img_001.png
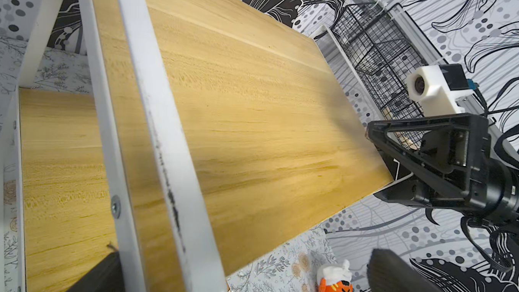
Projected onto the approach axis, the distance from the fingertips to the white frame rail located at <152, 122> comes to 1.0 cm.
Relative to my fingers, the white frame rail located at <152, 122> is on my left.
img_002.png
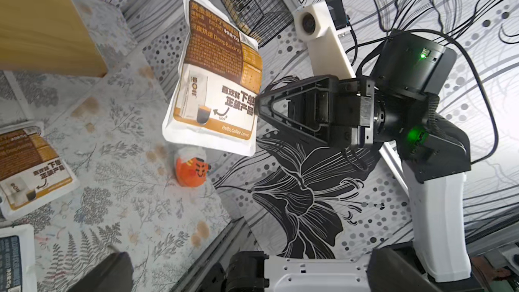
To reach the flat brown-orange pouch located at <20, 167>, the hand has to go left.
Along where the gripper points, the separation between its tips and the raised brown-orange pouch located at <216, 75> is 13.0 cm.
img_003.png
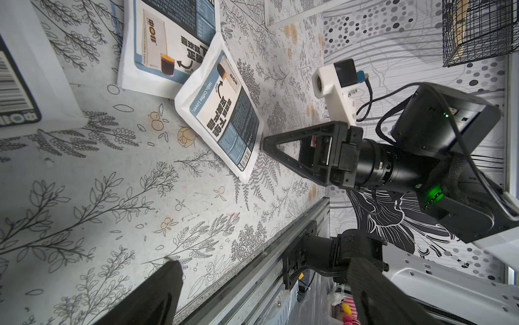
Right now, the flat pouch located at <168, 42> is 15.7 cm from the gripper tips.
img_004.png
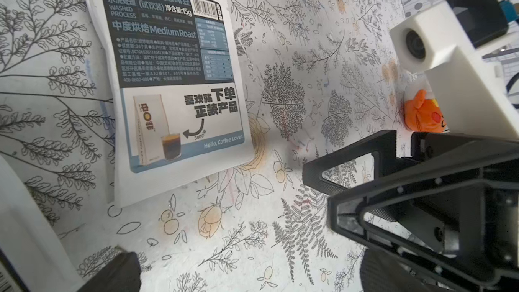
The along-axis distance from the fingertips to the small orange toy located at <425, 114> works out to 30.3 cm.
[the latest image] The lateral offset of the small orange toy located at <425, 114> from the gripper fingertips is 28.3 cm right.
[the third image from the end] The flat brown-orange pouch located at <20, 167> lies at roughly 34.0 cm from the camera.
